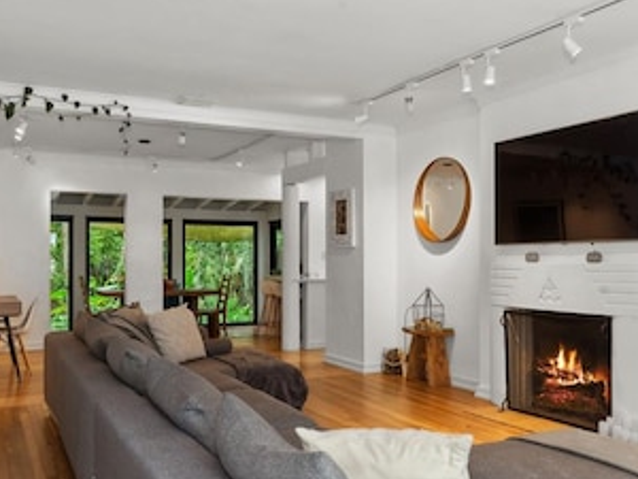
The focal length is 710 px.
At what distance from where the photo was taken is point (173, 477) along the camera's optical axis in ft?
5.98

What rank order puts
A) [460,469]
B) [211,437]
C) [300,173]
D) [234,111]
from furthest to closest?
1. [300,173]
2. [234,111]
3. [211,437]
4. [460,469]

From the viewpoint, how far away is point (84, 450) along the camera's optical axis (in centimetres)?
321

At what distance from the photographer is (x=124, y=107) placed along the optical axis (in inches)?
235

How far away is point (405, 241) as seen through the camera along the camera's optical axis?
7.26 metres

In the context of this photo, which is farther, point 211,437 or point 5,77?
point 5,77

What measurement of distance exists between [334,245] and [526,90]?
9.78 feet

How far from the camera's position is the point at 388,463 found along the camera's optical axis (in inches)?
66.0

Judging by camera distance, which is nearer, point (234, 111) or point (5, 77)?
point (5, 77)

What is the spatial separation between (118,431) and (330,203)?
5.56 m

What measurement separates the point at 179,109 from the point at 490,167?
267 cm

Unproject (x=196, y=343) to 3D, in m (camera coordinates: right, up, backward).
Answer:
(-0.91, -0.79, -5.33)

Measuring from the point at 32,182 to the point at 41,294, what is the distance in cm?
143

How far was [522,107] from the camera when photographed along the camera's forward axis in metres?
5.44

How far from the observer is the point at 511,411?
17.7 ft

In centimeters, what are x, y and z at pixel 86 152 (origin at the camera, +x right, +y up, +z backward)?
(-295, 110, -919)

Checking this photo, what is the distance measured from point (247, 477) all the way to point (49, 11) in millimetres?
3201

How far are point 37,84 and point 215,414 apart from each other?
4.21 metres

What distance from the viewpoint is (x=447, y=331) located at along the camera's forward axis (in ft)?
21.2

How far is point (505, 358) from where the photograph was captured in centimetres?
554

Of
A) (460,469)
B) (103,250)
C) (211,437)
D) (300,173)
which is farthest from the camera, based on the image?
(103,250)

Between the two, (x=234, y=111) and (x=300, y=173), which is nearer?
(x=234, y=111)

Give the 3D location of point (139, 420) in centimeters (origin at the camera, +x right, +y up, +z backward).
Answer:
(-62, -63, -246)
